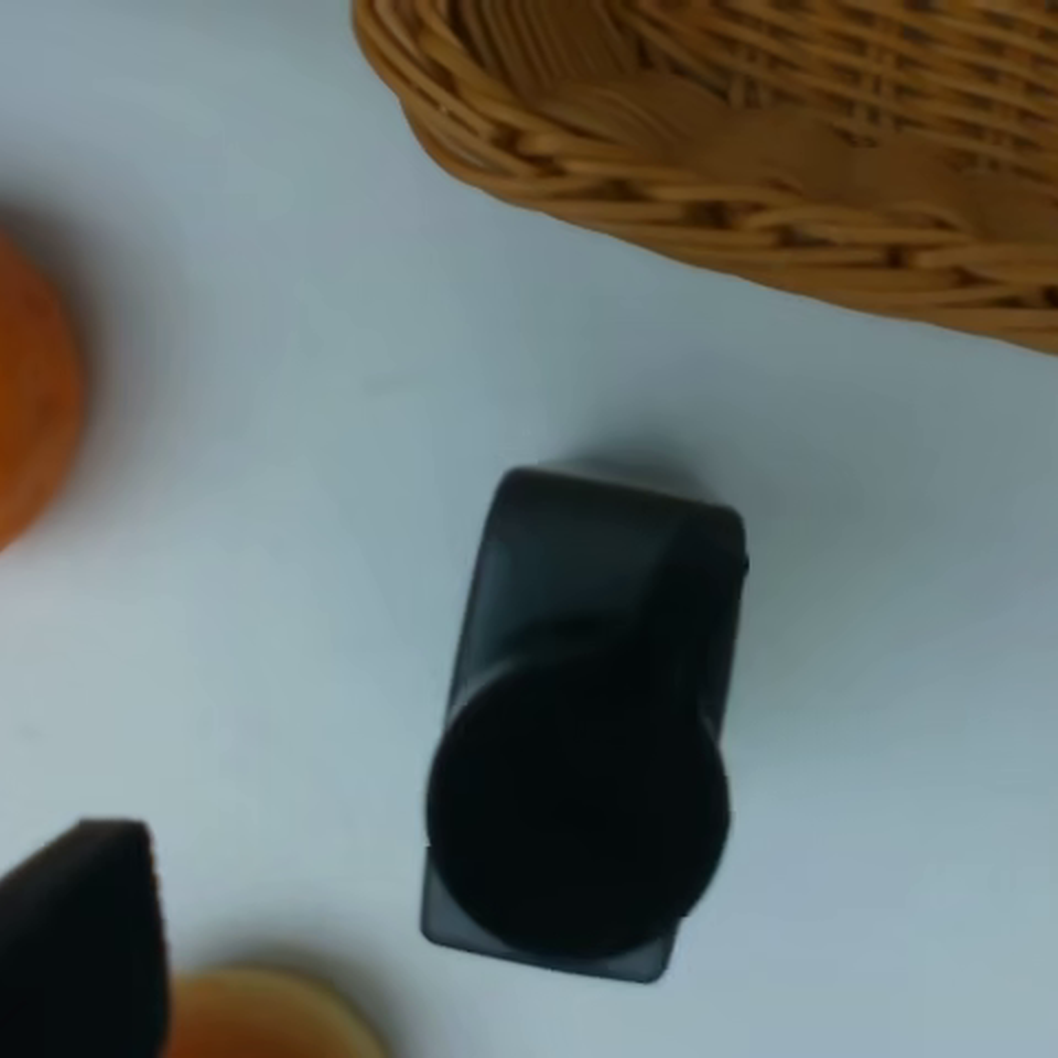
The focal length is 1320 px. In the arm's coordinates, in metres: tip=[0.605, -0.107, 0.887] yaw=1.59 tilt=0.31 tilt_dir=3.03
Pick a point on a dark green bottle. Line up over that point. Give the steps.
Dark green bottle: pixel (583, 730)
Where the gripper would land: (642, 810)
Gap right in the picture ≈ -0.007 m
Gap up in the picture ≈ 0.008 m
Picture right, in the arm's axes = (cos(yaw), sin(yaw)) = (cos(1.59), sin(1.59)) = (-0.019, 1.000)
Picture up, in the arm's axes = (-sin(yaw), cos(yaw)) = (-1.000, -0.019)
Move = gap right * picture right + gap up * picture up = -0.007 * (-0.019, 1.000) + 0.008 * (-1.000, -0.019) = (-0.008, -0.007) m
Goal = tip + move = (0.605, -0.107) + (-0.008, -0.007) = (0.597, -0.114) m
Distance to move = sqrt((-0.008)^2 + (-0.007)^2) = 0.011 m
Lined up to begin with (within 0.02 m)? 0.011 < 0.02, so yes
